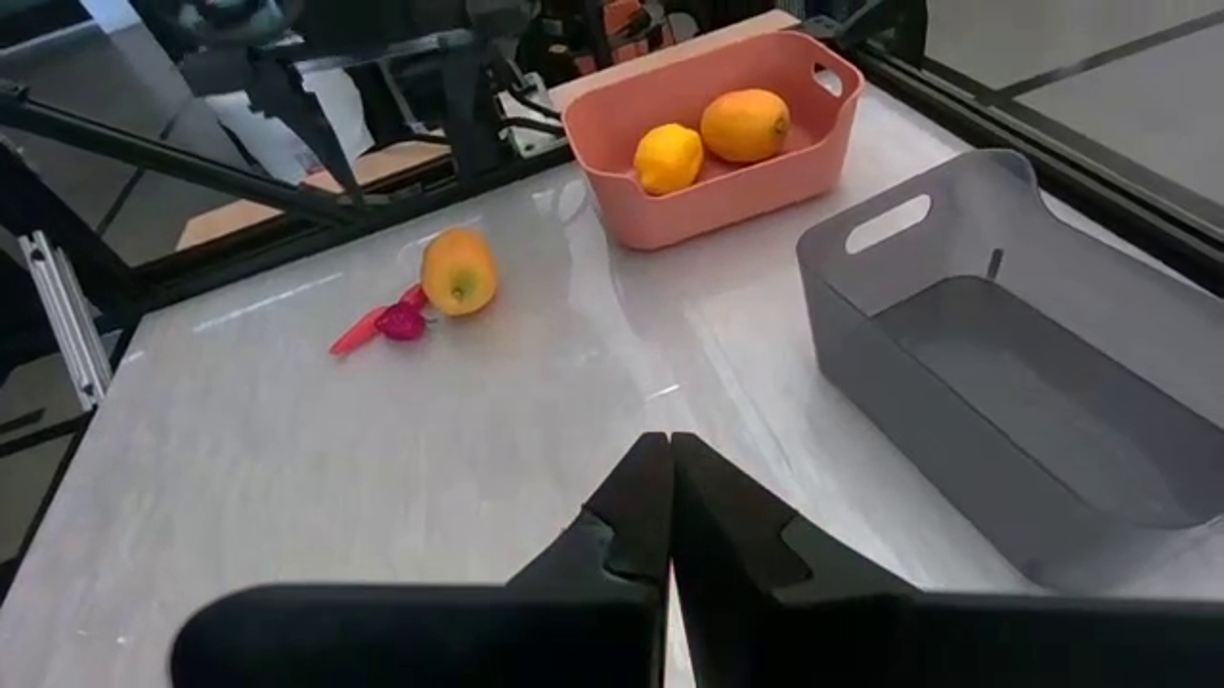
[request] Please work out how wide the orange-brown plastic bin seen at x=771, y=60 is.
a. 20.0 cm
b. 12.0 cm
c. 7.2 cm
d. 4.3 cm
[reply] a
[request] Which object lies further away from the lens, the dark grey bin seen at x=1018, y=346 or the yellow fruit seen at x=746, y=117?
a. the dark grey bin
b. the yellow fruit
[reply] b
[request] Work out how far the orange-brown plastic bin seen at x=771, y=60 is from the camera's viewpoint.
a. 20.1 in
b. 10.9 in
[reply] a
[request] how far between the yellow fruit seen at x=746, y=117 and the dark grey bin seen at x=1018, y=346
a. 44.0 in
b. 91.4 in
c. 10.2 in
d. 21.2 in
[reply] c
